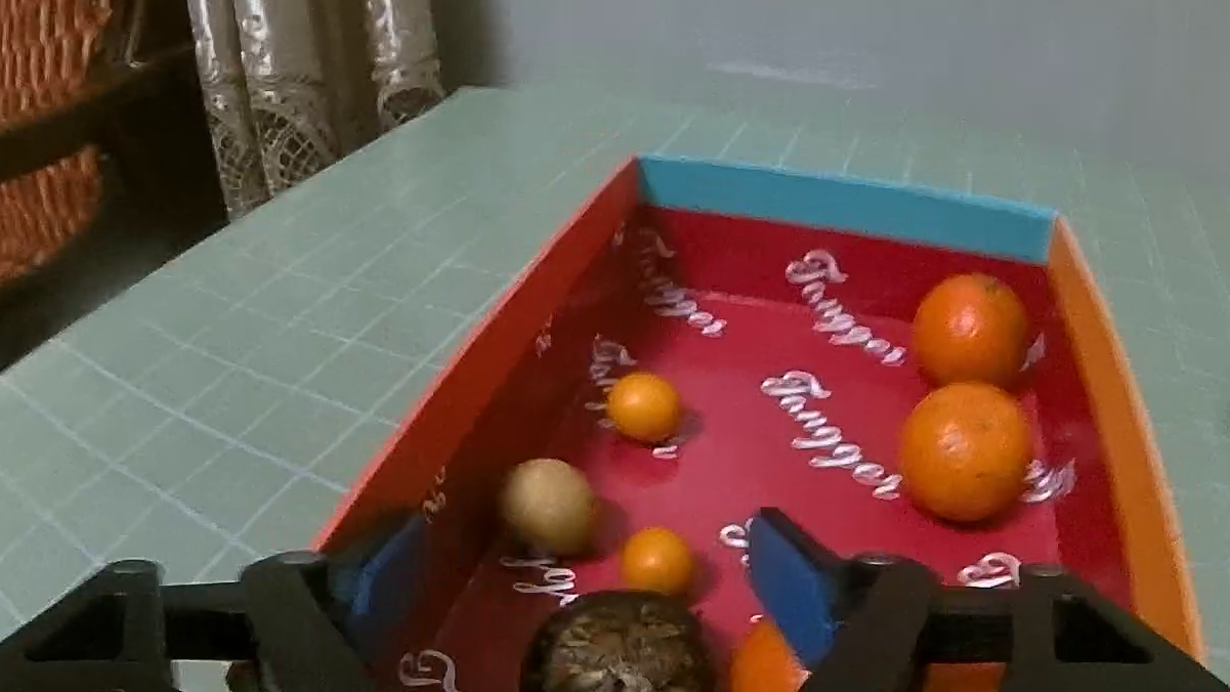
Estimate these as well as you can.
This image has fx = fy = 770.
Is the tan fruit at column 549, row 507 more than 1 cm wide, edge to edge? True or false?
True
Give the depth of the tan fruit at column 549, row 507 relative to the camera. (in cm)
The depth is 19.1 cm.
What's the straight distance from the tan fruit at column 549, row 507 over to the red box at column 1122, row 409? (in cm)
That's roughly 15.2 cm.
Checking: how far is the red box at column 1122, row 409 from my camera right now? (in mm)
I'd estimate 161 mm.
